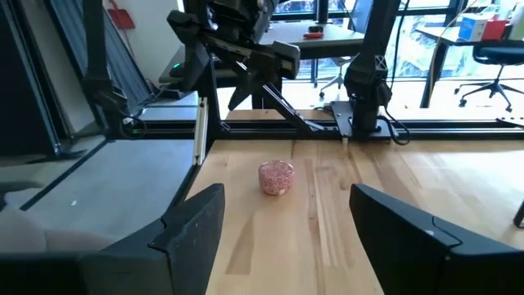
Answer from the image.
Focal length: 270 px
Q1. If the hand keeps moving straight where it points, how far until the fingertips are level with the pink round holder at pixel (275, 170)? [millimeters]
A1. around 321 mm

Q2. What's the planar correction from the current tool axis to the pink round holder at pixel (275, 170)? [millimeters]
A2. 3 mm right, 144 mm down

